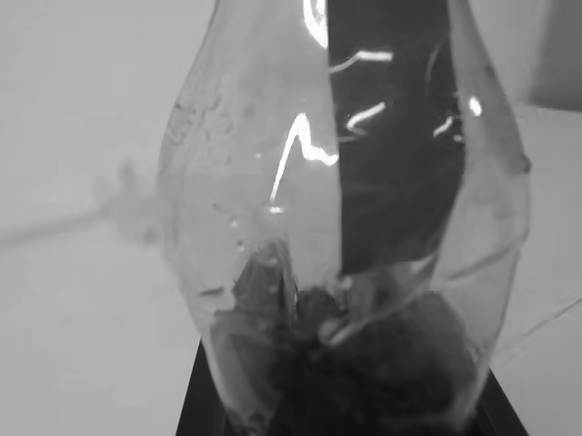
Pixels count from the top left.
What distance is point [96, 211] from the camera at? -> About 43.3 cm.
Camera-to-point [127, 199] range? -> 44.4 cm, roughly.
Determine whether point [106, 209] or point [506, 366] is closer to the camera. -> Looks like point [506, 366].
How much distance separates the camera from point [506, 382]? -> 20.8 cm.
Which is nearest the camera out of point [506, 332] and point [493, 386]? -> Looks like point [493, 386].
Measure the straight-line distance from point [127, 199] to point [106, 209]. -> That's roughly 2.7 cm.
